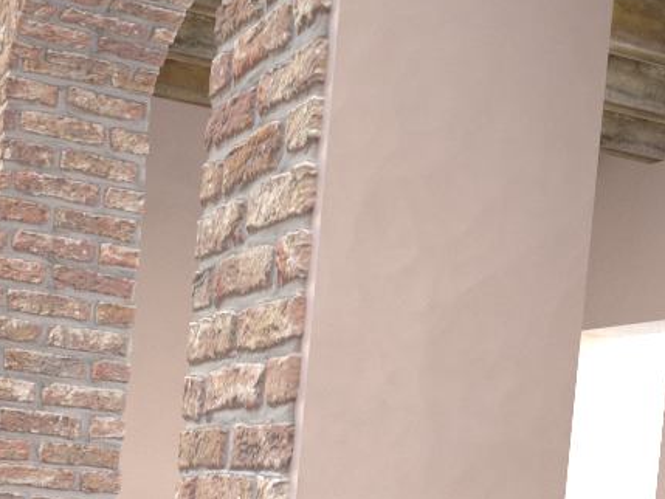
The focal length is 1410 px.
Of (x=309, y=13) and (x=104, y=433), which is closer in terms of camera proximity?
(x=309, y=13)

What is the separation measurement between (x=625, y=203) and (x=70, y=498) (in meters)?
3.35

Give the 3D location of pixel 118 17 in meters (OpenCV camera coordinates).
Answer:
(-0.55, -0.57, 3.83)

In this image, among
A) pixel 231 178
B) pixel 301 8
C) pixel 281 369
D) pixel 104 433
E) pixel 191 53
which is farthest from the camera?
pixel 191 53

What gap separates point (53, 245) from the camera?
12.7 ft

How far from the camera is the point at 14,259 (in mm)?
3818

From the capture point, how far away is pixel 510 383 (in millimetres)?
1826

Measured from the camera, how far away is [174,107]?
6529 millimetres

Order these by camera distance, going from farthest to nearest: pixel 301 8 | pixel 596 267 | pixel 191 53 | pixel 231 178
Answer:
1. pixel 596 267
2. pixel 191 53
3. pixel 231 178
4. pixel 301 8

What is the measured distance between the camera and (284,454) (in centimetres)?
171

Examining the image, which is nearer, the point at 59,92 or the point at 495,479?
the point at 495,479

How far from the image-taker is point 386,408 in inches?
68.9

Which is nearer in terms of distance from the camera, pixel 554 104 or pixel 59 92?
pixel 554 104

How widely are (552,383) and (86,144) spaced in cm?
234

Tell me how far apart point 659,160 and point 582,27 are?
4335mm

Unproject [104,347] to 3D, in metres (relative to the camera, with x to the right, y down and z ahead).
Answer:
(-0.62, 0.27, 3.88)

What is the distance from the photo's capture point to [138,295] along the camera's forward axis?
6.35 meters

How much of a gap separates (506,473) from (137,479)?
462cm

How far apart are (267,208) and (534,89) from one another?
0.37 m

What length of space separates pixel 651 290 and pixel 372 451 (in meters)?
4.49

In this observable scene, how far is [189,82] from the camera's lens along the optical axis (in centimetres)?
588

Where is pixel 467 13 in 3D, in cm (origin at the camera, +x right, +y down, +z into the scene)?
(17, -29, 186)

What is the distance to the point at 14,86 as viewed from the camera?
388 cm
